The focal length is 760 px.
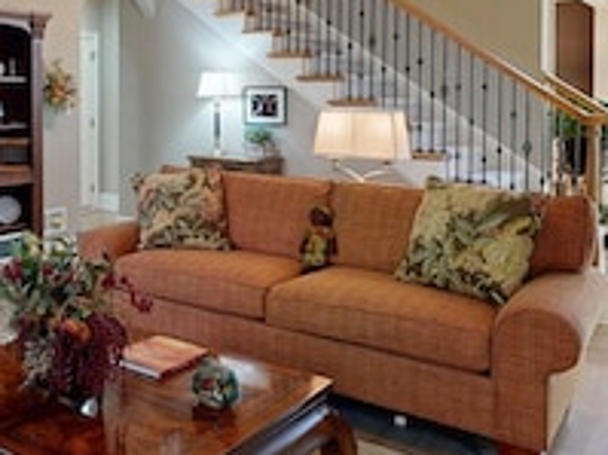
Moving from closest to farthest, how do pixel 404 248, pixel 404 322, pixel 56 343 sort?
pixel 56 343, pixel 404 322, pixel 404 248

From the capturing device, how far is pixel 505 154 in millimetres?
6422

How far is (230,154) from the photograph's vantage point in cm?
675

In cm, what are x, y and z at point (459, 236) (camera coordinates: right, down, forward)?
(55, 1, 338)

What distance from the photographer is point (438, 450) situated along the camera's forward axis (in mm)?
3242

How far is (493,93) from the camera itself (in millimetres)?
6504

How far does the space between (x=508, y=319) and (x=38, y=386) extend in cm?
160

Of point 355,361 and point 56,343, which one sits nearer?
point 56,343

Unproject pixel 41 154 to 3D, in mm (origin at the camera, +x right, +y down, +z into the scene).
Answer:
(-1755, -471, 4867)

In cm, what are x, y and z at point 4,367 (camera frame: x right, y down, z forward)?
(-96, 46, 237)

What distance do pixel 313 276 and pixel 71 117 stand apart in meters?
2.67

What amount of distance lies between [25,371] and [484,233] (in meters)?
1.90

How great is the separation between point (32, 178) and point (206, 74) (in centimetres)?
211

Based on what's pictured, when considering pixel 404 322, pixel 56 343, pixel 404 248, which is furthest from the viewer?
pixel 404 248

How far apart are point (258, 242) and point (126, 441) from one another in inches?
78.1

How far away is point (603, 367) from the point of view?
4355 millimetres

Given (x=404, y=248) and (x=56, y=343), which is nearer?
(x=56, y=343)

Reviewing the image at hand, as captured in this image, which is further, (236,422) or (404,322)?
(404,322)

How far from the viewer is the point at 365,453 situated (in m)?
3.11

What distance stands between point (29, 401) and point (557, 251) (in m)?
2.22

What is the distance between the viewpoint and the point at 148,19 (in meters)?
6.93

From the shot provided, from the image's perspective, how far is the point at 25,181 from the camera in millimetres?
4762

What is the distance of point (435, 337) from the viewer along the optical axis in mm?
3054
